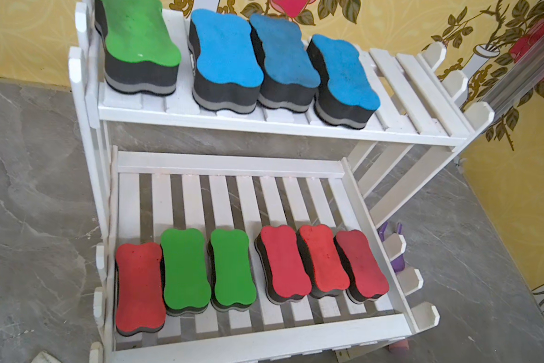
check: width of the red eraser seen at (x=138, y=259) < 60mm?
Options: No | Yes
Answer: Yes
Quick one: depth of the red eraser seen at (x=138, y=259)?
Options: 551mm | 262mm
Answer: 262mm
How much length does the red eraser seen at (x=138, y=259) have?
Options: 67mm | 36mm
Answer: 67mm
